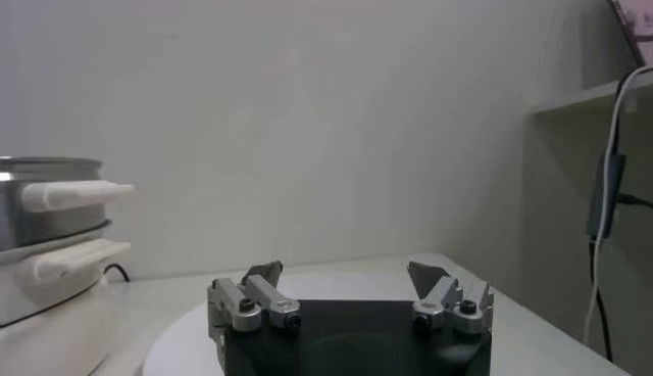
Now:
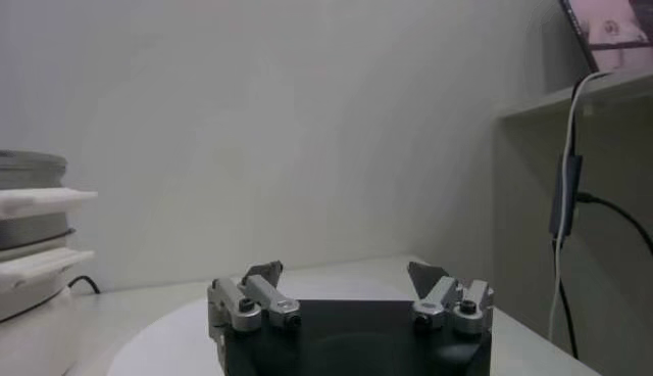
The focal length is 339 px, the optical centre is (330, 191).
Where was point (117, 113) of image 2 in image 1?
[148, 108]
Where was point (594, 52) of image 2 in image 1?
[639, 44]
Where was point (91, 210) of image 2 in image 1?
[123, 202]
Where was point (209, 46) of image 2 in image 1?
[238, 41]
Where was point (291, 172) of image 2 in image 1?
[317, 167]
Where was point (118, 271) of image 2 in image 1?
[148, 262]
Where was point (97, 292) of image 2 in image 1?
[127, 280]
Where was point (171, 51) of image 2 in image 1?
[201, 46]
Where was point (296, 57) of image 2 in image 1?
[324, 52]
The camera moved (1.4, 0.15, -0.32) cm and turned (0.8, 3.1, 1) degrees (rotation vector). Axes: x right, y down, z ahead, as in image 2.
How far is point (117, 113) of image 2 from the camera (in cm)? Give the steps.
In image 1: (148, 108)
Lens distortion: small
Corrected for the turn = (148, 108) rotated by (-0.8, -3.1, -1) degrees = (123, 114)
Disparity in x = 123 - 117 = 6 px, too small to triangulate
Depth by eye: about 62.9 cm
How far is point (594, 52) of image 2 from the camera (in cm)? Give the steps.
In image 1: (639, 44)
Lens distortion: small
Corrected for the turn = (639, 44) rotated by (-0.8, -3.1, -1) degrees = (603, 51)
Disparity in x = 603 - 594 = 9 px, too small to triangulate
Depth by eye: about 63.4 cm
